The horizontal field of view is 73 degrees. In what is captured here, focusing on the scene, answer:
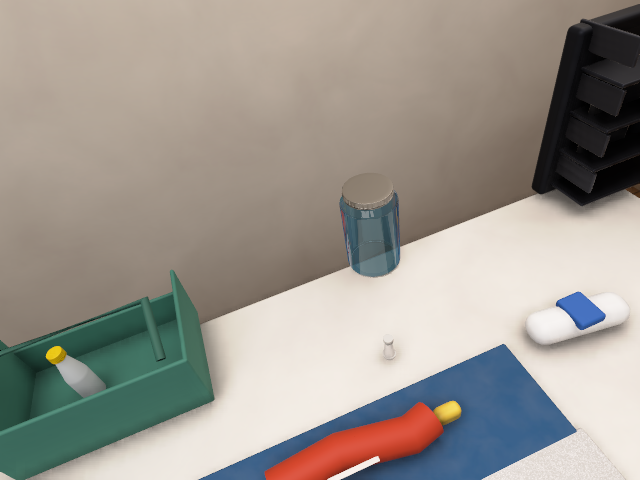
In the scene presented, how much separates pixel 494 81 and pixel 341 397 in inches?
50.69

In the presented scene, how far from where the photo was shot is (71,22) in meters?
0.997

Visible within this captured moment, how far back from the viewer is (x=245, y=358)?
0.827 metres

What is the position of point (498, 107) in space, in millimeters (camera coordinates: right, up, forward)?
(668, 496, 1610)

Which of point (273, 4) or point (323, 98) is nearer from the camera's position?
point (273, 4)

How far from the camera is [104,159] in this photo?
1.217m

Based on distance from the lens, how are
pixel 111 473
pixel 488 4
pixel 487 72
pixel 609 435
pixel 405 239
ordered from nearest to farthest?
pixel 609 435 → pixel 111 473 → pixel 488 4 → pixel 487 72 → pixel 405 239

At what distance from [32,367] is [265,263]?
0.919 m

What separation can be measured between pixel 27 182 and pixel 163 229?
395 millimetres

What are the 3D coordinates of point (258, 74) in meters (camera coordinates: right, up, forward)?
(-0.175, 0.470, 1.222)

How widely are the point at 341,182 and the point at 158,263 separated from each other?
70.9 centimetres

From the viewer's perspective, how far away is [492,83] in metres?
1.531

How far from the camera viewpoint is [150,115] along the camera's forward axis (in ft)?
3.895

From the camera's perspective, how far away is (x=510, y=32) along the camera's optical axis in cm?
142.7

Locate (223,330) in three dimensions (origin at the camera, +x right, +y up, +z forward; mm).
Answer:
(-198, -186, 883)

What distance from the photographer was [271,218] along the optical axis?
1557 millimetres

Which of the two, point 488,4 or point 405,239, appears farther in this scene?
point 405,239

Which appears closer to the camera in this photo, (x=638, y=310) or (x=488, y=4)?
(x=638, y=310)

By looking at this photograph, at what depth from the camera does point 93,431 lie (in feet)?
2.303

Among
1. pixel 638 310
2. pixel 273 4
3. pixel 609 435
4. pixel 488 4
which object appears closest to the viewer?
pixel 609 435

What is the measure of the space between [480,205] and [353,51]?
3.229 feet

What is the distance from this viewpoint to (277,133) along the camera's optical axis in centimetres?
135.6

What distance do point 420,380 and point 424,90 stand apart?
1.044 metres
